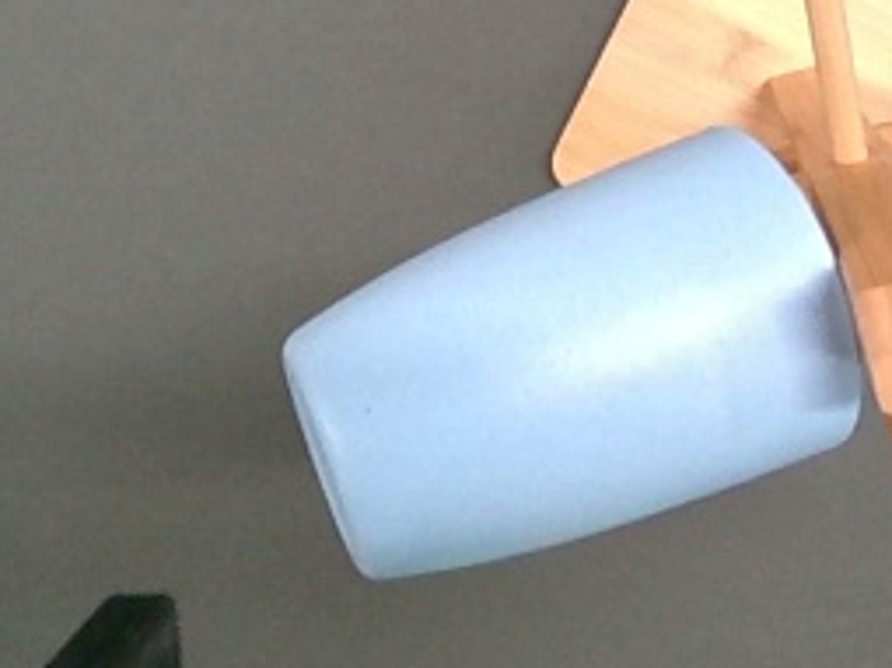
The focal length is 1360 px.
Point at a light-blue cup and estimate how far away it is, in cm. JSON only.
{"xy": [617, 351], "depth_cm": 27.2}
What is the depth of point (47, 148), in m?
0.601
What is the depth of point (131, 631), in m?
0.140
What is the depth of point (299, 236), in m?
0.604
